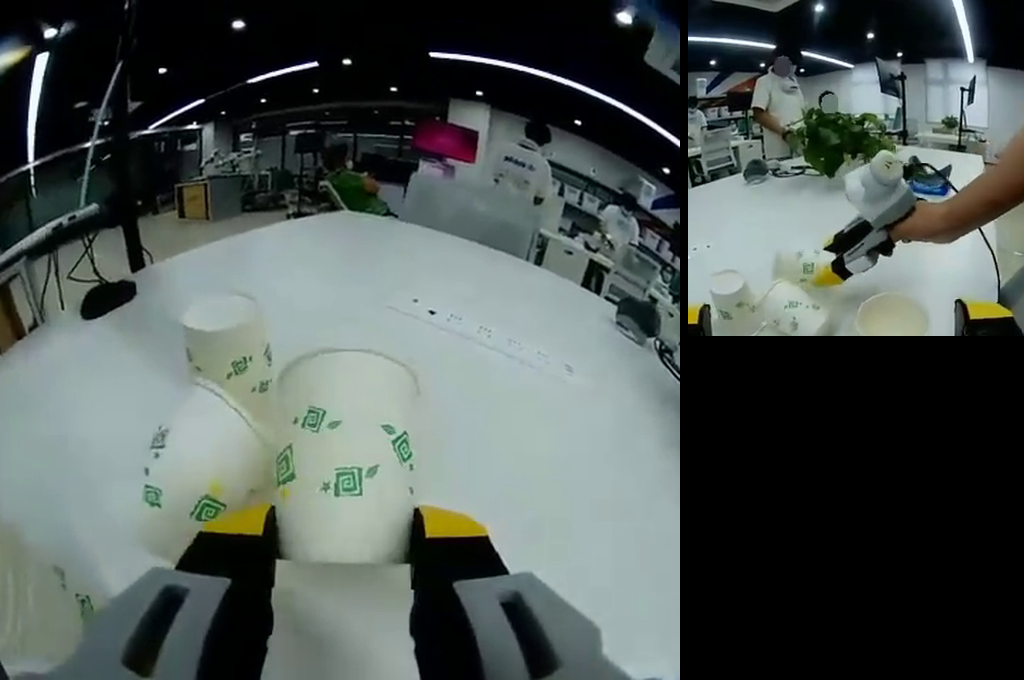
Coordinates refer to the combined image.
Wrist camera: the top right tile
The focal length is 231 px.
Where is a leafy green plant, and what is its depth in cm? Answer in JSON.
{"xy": [837, 135], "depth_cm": 77.5}
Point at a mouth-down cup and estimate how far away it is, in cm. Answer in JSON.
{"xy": [730, 301], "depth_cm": 24.9}
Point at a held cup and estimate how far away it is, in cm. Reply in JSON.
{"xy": [801, 267], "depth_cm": 32.1}
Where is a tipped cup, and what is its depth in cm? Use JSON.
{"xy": [797, 313], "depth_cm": 25.1}
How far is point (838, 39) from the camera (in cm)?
424.5
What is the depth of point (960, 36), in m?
3.287
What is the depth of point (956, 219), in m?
0.243
